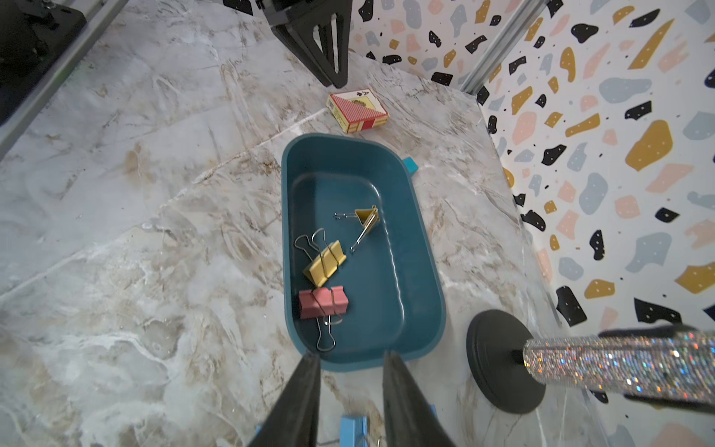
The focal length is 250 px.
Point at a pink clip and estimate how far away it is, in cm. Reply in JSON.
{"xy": [321, 303], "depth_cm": 26.5}
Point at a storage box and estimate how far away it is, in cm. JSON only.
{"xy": [356, 107], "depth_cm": 42.9}
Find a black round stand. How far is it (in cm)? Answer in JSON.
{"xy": [497, 336], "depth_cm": 32.5}
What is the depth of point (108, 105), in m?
0.31
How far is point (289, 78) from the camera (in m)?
0.44
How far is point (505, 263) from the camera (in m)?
0.41
